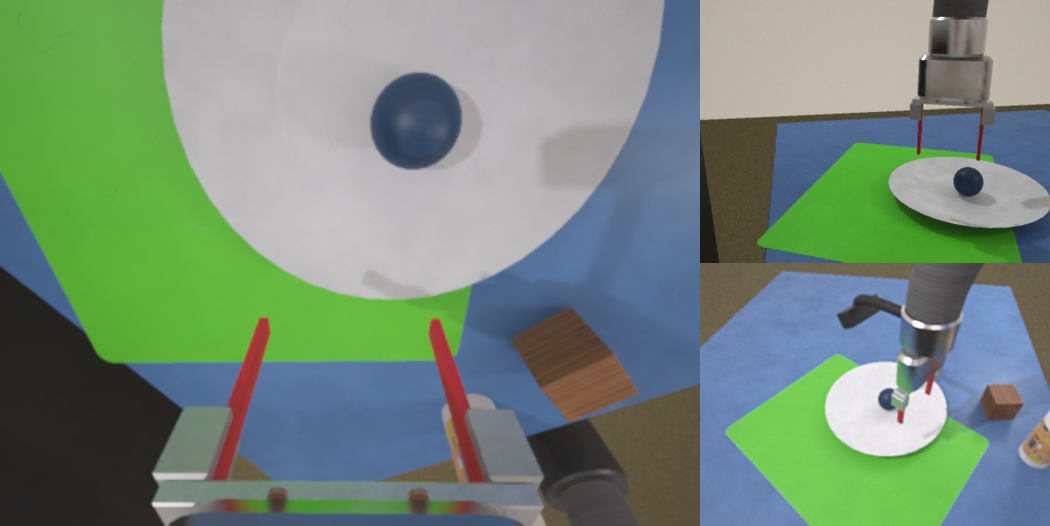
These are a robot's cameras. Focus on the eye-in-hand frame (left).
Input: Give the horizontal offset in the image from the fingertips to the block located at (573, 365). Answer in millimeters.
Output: 155 millimeters to the right
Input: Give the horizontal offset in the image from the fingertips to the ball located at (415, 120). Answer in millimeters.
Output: 30 millimeters to the right
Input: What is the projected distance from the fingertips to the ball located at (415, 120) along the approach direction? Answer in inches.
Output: 1.8 inches
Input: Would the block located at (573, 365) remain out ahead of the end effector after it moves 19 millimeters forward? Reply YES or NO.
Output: YES
